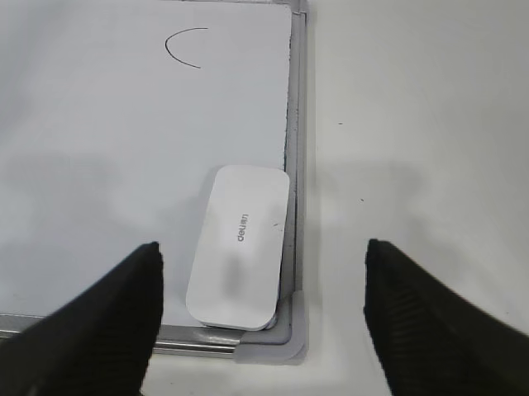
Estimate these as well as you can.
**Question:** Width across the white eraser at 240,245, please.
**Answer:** About 6.4 cm, judging by the image.

